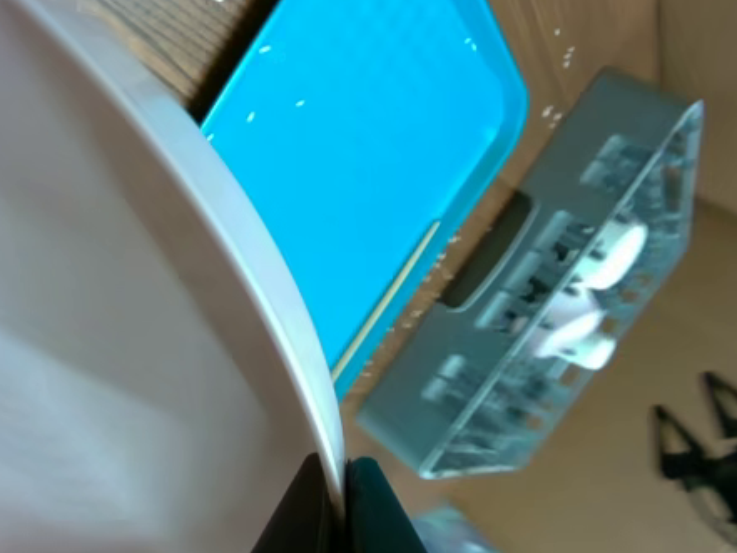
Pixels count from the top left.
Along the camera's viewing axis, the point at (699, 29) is 61.7 cm out.
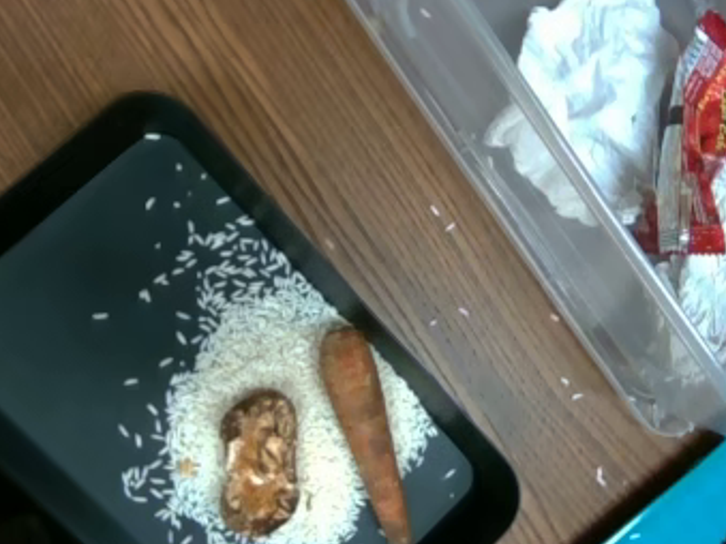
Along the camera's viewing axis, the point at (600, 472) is 38.3 cm out.
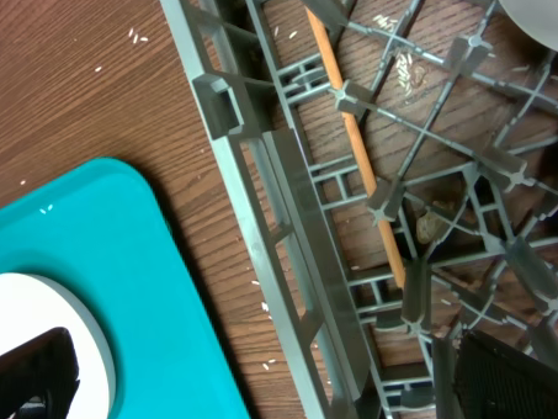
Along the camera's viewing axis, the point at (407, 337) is 27.0 cm out.
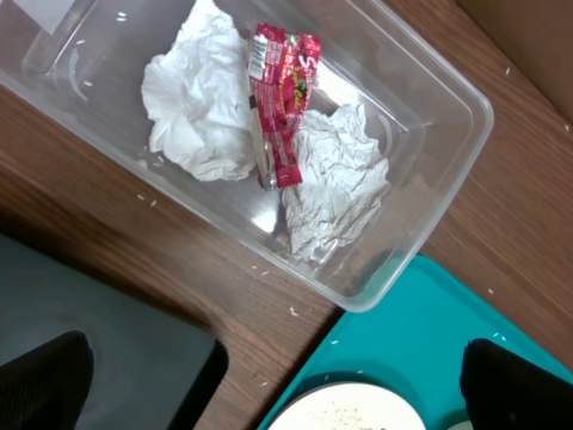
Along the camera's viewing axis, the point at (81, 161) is 32.7 cm out.
